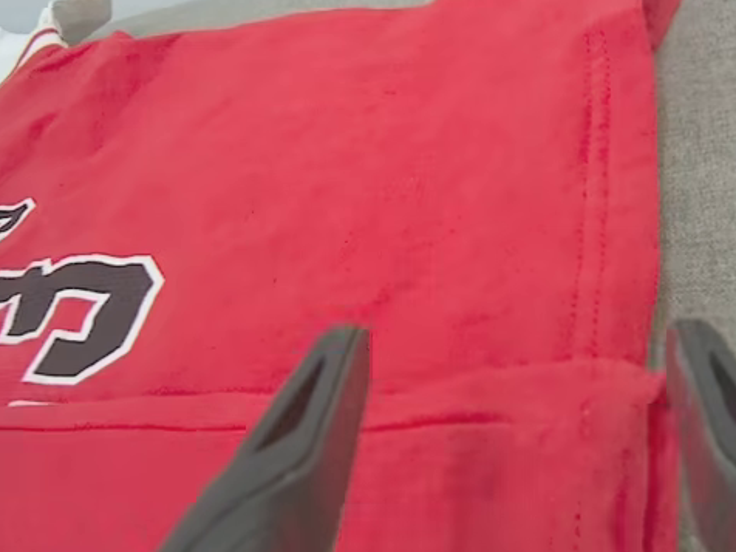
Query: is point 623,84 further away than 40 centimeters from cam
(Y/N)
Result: N
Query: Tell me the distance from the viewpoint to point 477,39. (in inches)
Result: Roughly 9.9 inches
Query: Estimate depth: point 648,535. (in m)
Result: Roughly 0.129 meters
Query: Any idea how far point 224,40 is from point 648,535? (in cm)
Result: Roughly 25.5 centimeters
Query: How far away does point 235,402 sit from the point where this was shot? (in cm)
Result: Roughly 19.2 centimeters
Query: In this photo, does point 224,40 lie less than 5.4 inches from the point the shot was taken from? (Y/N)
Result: N
